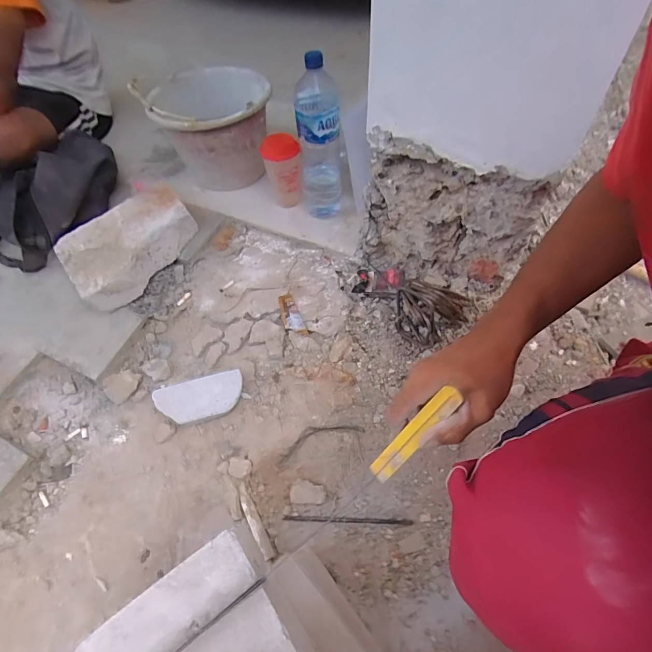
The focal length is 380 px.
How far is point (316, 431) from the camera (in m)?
0.659
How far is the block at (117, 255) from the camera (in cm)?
82.8
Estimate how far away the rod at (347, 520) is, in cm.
60.8
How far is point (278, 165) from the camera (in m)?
0.834
